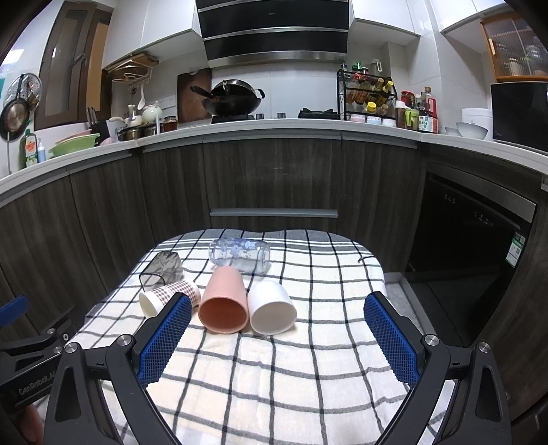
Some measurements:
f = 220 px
Which is the more distant of the spot at pixel <360, 89> and the spot at pixel <420, 382>?
spot at pixel <360, 89>
Camera distance of the spot at pixel <405, 152>? Answer in mm. Roughly is fine.
780
What depth would a depth sensor at the camera report for the spot at pixel <354, 94>? Answer in mm. Roughly is fine.
1067
Tell me the distance from the viewpoint to the spot at pixel <372, 63>. Answer in mm. Roughly is fine.
1001
From where this photo was taken, how far away is the spot at pixel <253, 130>? Answer in mm. Roughly is fine.
831
Depth reading at the spot at pixel <339, 185>? Answer in mm. Roughly is fine.
885
